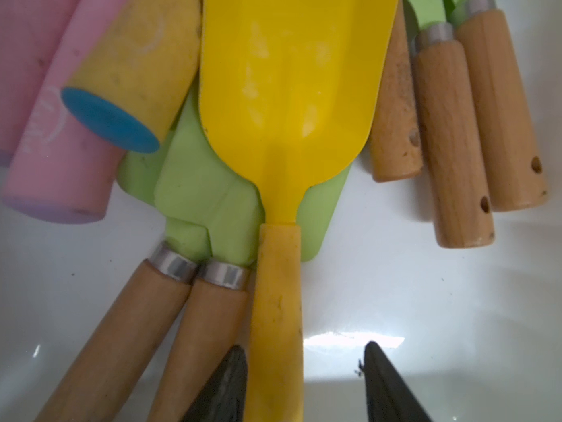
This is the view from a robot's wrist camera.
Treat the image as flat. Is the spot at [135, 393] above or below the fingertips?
Below.
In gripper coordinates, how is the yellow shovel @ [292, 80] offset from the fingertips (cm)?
Left 0.4 cm, up 8.1 cm and forward 4.1 cm.
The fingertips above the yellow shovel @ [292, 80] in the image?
No.
